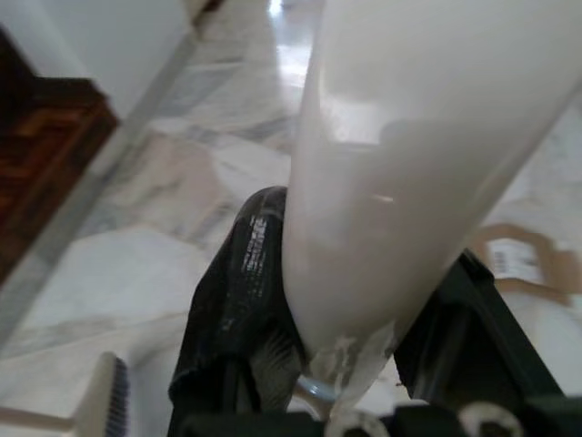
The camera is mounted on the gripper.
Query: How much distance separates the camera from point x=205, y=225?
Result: 98.0 cm.
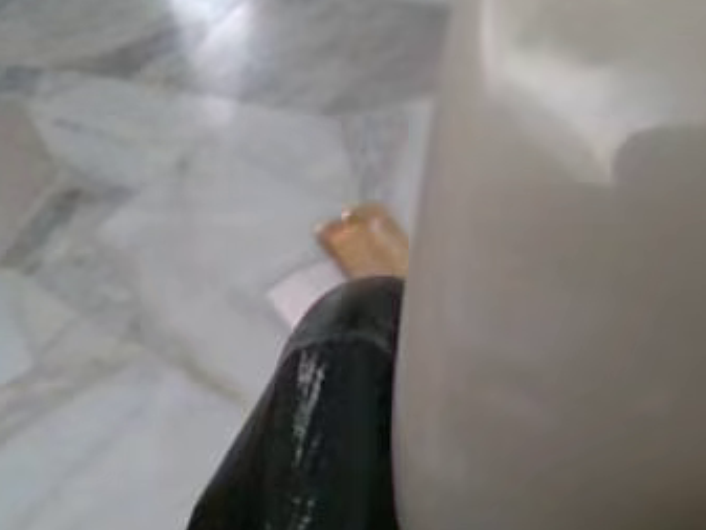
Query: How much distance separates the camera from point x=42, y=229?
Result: 115.1 cm.
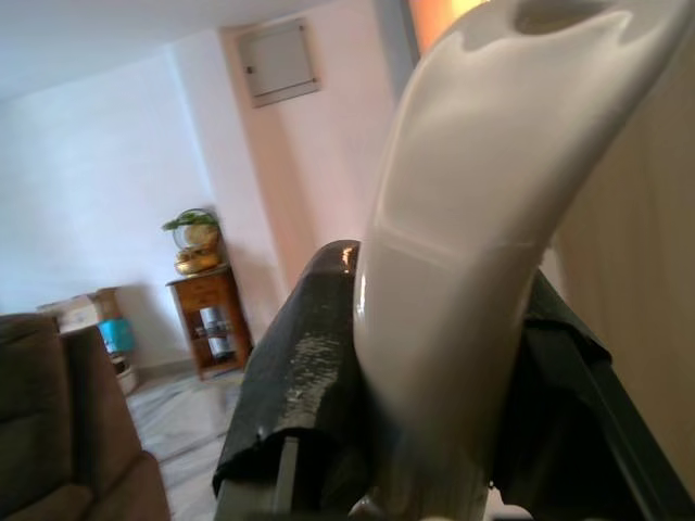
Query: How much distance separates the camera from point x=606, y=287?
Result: 93.5 cm.
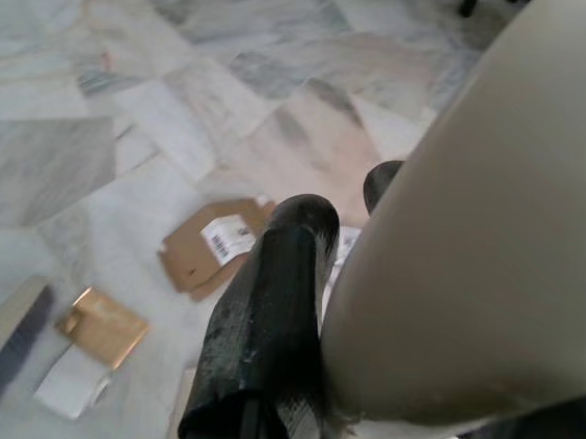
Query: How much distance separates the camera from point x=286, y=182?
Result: 96.7 cm.
